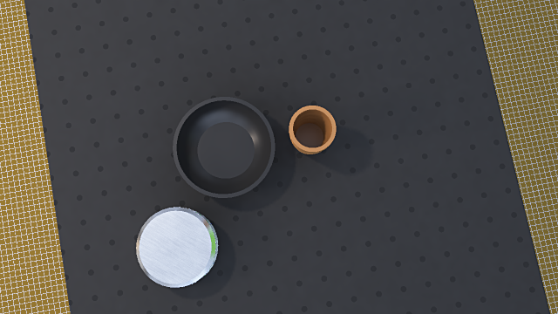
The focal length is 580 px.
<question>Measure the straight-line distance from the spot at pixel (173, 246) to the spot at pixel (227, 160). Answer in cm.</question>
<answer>11.2</answer>
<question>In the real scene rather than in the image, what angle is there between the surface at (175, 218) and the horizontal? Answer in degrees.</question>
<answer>0</answer>
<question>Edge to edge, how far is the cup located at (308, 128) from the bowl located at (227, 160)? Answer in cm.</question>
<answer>1.7</answer>
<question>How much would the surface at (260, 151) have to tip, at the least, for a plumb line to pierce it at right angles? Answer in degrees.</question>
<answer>40</answer>
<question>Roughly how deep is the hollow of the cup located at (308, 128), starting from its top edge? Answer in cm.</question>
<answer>5.6</answer>
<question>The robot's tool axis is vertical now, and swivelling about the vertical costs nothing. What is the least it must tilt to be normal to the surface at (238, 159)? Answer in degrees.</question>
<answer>0</answer>
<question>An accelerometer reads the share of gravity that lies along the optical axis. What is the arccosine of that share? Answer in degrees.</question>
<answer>7</answer>
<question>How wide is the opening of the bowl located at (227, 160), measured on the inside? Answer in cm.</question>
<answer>10.3</answer>
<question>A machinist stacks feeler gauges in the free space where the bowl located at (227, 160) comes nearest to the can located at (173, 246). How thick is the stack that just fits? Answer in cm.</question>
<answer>2.1</answer>
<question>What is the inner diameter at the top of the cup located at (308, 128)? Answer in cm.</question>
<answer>4.1</answer>
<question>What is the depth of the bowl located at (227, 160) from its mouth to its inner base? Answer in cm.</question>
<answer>2.7</answer>
